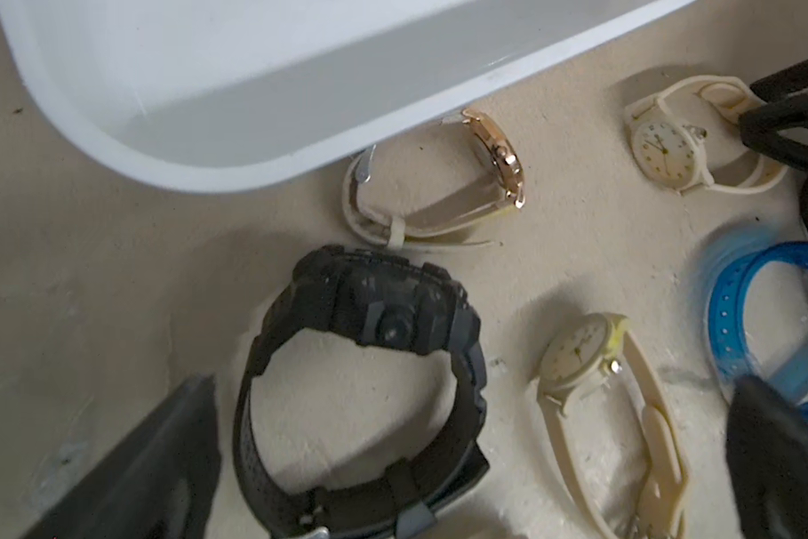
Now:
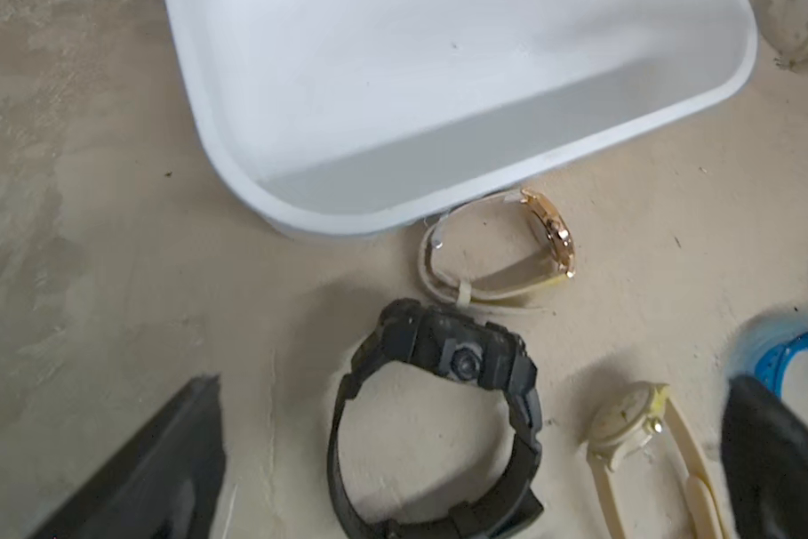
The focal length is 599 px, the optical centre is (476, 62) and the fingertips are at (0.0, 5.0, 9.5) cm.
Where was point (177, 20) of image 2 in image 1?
out of view
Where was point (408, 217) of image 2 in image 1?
[320, 161]
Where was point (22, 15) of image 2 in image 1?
out of view
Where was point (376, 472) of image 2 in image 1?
[299, 437]
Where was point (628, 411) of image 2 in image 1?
[582, 348]
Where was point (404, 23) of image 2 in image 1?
out of view
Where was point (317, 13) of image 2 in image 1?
out of view
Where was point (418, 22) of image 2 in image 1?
out of view
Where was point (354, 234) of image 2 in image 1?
[247, 189]
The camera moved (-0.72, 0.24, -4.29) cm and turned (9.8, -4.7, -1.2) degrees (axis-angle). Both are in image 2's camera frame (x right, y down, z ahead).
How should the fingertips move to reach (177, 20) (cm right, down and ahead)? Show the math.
Match in image 1: out of view, so can't triangulate
Depth by eye: about 20.0 cm
Right of the camera = (x - centre x) * depth / focal length = (177 - 476) * 20.0 / 599 = -10.0 cm
Down from the camera = (y - centre y) * depth / focal length = (20 - 62) * 20.0 / 599 = -1.4 cm
From the fingertips = (right, down, depth) - fingertips = (-10.0, -1.4, 20.0) - (0.0, 5.0, 9.5) = (-10.0, -6.4, 10.5) cm
Between the fingers? no
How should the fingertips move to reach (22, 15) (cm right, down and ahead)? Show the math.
Match in image 1: out of view, so can't triangulate
Depth by eye: about 25.3 cm
Right of the camera: about -19.2 cm
Down from the camera: about -1.8 cm
From the fingertips = (right, down, depth) - fingertips = (-19.2, -1.8, 25.3) - (0.0, 5.0, 9.5) = (-19.2, -6.8, 15.8) cm
Between the fingers? no
